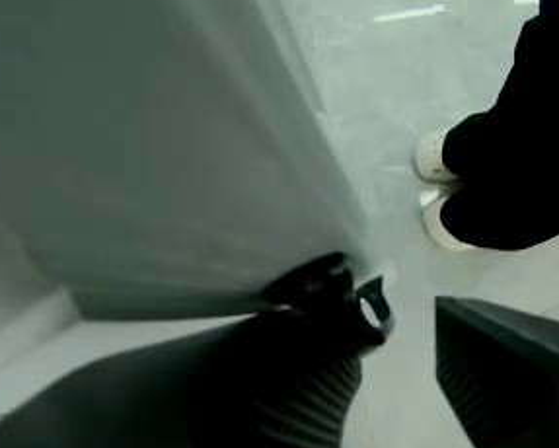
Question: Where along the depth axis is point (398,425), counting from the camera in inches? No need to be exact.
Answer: 21 inches

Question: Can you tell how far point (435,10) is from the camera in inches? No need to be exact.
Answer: 26 inches

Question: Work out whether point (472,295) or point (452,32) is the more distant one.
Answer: point (452,32)

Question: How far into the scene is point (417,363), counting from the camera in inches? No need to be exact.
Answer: 21 inches

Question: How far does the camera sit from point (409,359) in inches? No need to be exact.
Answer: 22 inches

